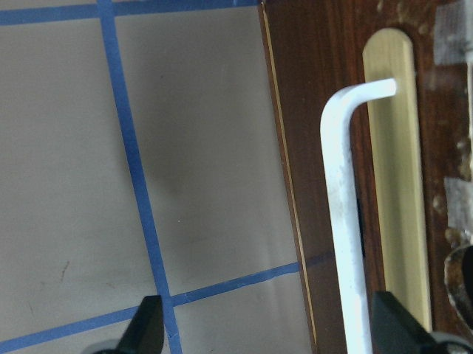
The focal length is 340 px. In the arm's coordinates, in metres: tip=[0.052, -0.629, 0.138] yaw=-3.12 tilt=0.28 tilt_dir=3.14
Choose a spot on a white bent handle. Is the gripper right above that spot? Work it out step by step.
White bent handle: at (342, 103)
Going straight down, the gripper lands at: (209, 226)
Error right in the image ≈ 0.029 m
Error up in the image ≈ 0.089 m
Image right, in the arm's axes = (cos(yaw), sin(yaw)) = (cos(-3.12), sin(-3.12)) = (-1.000, -0.022)
Image up, in the arm's axes = (-sin(yaw), cos(yaw)) = (0.022, -1.000)
Move = error right × image right + error up × image up = 0.029 × (-1.000, -0.022) + 0.089 × (0.022, -1.000) = (-0.027, -0.090) m
Target = tip + move = (0.052, -0.629) + (-0.027, -0.090) = (0.025, -0.719) m
Length of the move = √((-0.027)² + (-0.090)²) = 0.094 m
Lined up (within 0.02 m)? 0.094 ≥ 0.02, so no
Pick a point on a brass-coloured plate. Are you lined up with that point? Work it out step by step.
Brass-coloured plate: at (388, 57)
Going straight down, the gripper lands at: (209, 226)
Error right in the image ≈ 0.051 m
Error up in the image ≈ 0.109 m
Image right, in the arm's axes = (cos(yaw), sin(yaw)) = (cos(-3.12), sin(-3.12)) = (-1.000, -0.022)
Image up, in the arm's axes = (-sin(yaw), cos(yaw)) = (0.022, -1.000)
Move = error right × image right + error up × image up = 0.051 × (-1.000, -0.022) + 0.109 × (0.022, -1.000) = (-0.049, -0.110) m
Target = tip + move = (0.052, -0.629) + (-0.049, -0.110) = (0.003, -0.739) m
Length of the move = √((-0.049)² + (-0.110)²) = 0.120 m
Lined up (within 0.02 m)? 0.120 ≥ 0.02, so no
